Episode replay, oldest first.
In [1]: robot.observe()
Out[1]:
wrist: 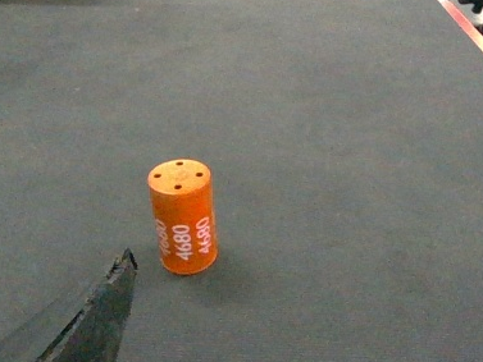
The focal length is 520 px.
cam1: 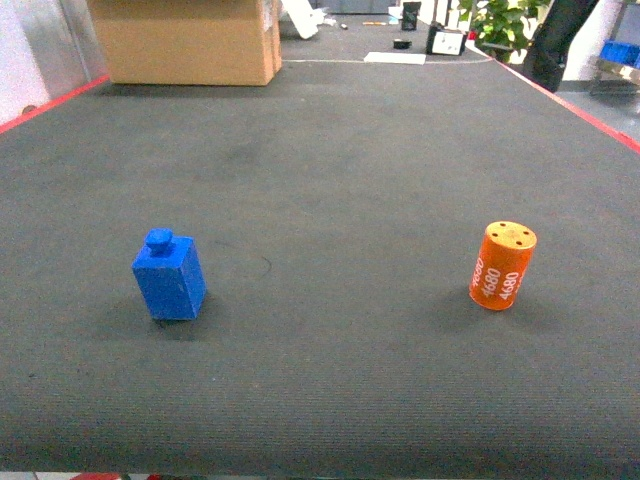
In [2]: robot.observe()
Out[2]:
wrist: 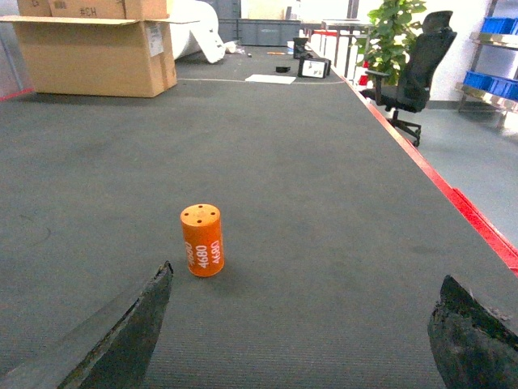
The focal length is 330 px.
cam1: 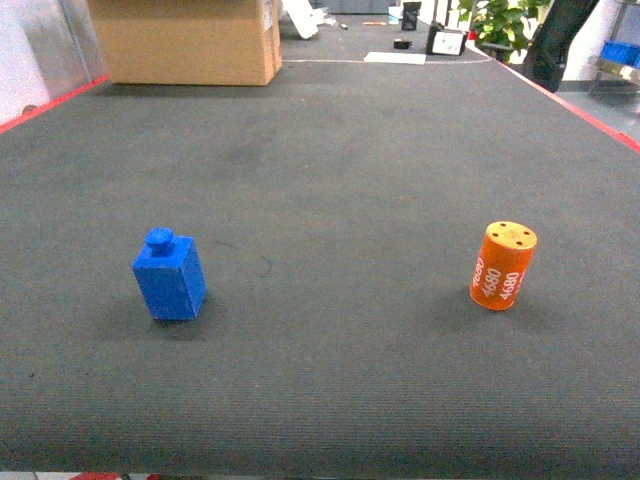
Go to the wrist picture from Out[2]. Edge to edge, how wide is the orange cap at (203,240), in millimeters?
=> The real width of the orange cap at (203,240) is roughly 44 mm.
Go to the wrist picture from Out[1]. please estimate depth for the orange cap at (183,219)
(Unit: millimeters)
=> The distance from the camera to the orange cap at (183,219) is 373 mm.
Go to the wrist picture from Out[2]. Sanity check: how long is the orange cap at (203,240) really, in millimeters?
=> Physically, the orange cap at (203,240) is about 90 mm in length.
